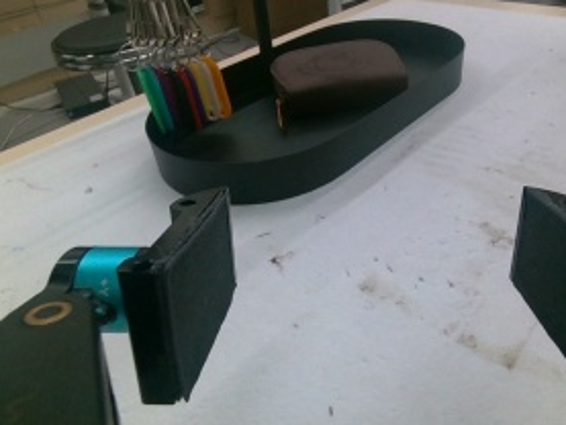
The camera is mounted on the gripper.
In reality, the brown leather pouch is 0.10 metres wide.
Looking at the brown leather pouch and the black oval tray, the camera sits closer to the black oval tray.
